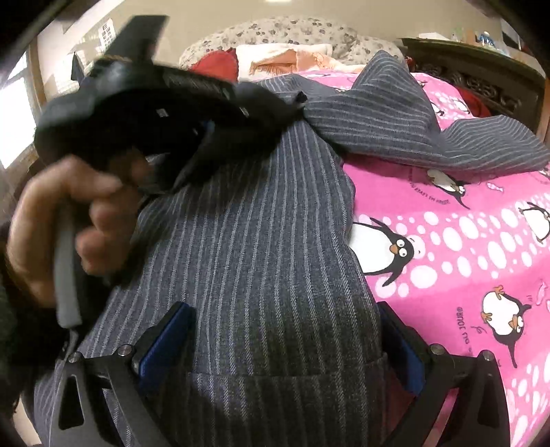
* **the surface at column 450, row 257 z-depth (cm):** 11
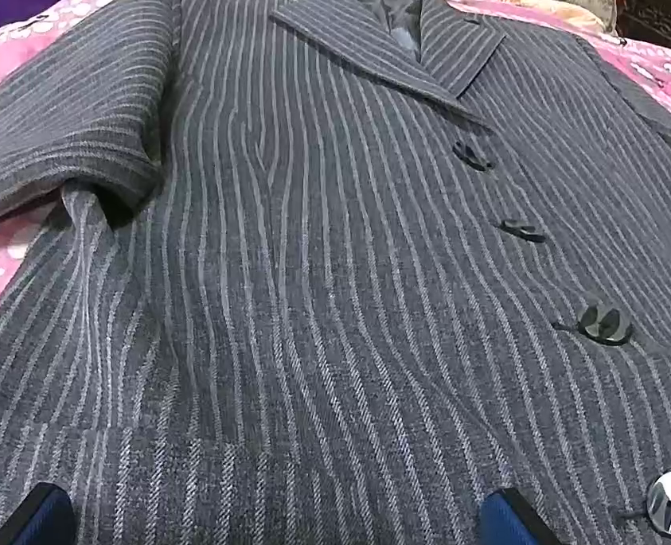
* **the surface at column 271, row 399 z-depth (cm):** 13
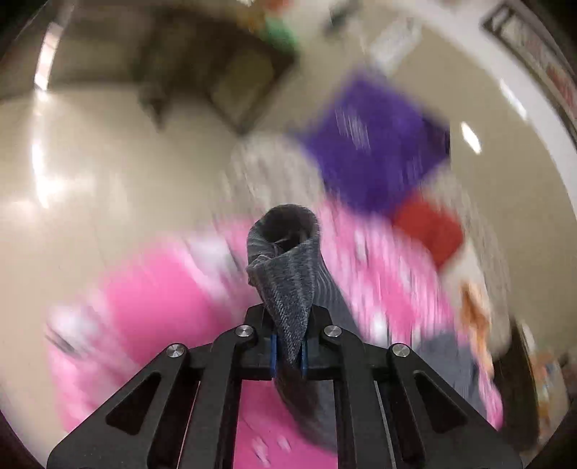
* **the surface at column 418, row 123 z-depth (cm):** 38
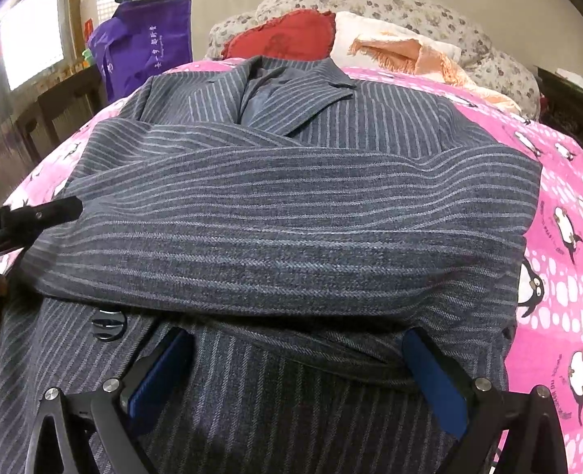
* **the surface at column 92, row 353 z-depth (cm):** 9
